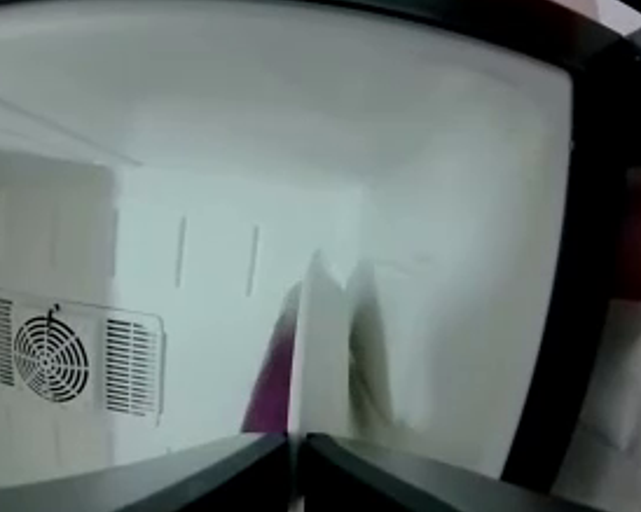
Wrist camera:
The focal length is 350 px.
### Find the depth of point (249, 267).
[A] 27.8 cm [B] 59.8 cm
[A] 27.8 cm

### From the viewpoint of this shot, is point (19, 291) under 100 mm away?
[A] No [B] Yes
[A] No

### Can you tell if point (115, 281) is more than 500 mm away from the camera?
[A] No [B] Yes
[A] No

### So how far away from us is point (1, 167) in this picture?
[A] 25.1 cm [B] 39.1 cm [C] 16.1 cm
[A] 25.1 cm

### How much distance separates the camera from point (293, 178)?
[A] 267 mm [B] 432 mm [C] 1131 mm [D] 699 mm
[A] 267 mm

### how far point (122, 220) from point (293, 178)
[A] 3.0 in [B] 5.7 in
[B] 5.7 in

